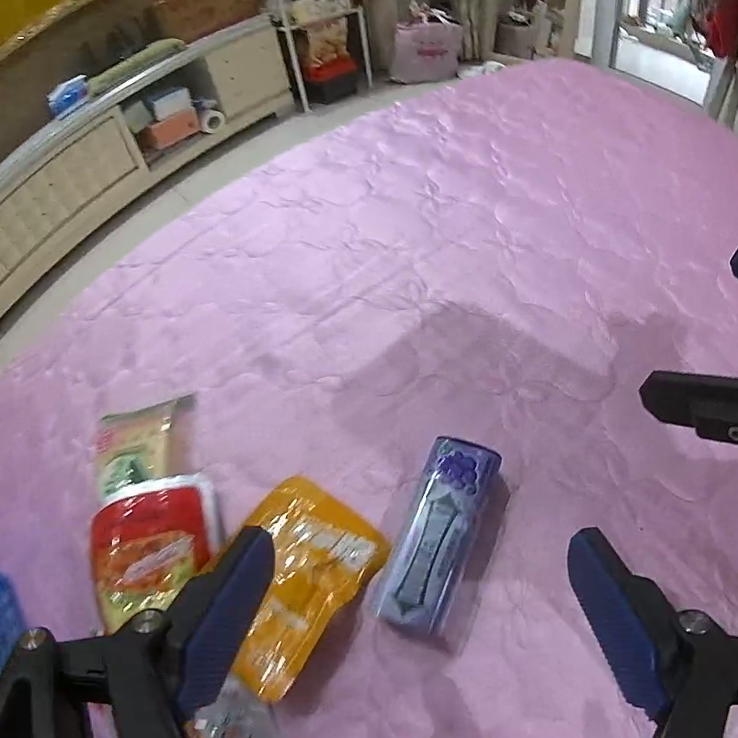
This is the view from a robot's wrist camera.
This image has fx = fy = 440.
- Horizontal direction for moving the purple pack located at [440, 539] to the green-beige pack located at [137, 445]? (left/right)
= left
- Getting the green-beige pack located at [137, 445] to the orange pouch located at [310, 575] means moving it which way on screen, right or left?
= right
- In image coordinates, is the red pack located at [152, 547] located right or left of the orange pouch located at [310, 575]?
= left
- in this photo, which way does the small silver pouch located at [238, 734] have to slide to end up at the purple pack located at [440, 539]: right or left?
= right
